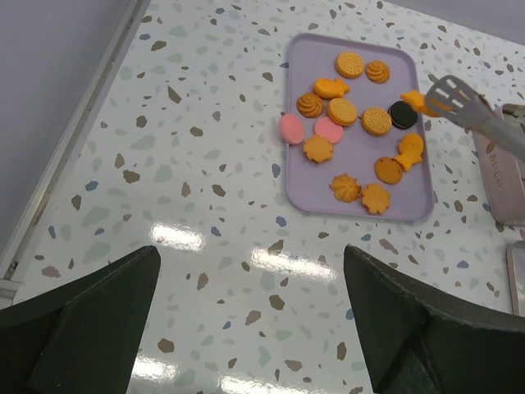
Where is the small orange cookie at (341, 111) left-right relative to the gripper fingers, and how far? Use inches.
right: 4.7 in
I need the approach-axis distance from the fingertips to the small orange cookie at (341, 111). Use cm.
33.2 cm
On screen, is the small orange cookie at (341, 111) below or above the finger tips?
above
